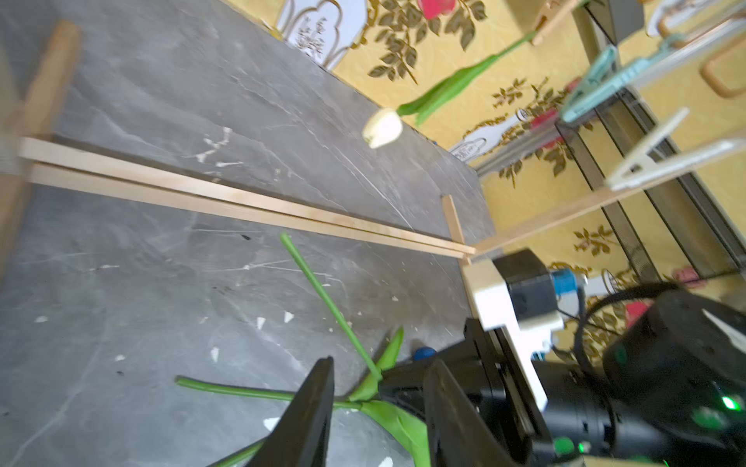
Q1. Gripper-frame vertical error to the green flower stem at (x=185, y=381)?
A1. down: 10.5cm

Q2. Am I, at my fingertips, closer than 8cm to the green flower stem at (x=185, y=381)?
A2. no

